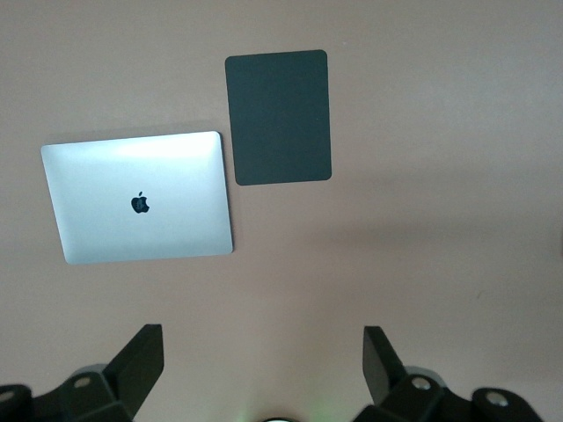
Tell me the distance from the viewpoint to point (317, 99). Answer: roughly 0.556 m
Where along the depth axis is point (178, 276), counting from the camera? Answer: roughly 0.625 m
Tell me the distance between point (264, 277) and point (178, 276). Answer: roughly 0.158 m
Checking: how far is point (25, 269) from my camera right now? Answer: roughly 0.623 m
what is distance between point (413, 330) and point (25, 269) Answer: roughly 0.734 m
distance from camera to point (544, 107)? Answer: roughly 0.559 m
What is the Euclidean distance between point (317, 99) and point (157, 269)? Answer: roughly 0.412 m
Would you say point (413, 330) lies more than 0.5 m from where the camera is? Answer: yes
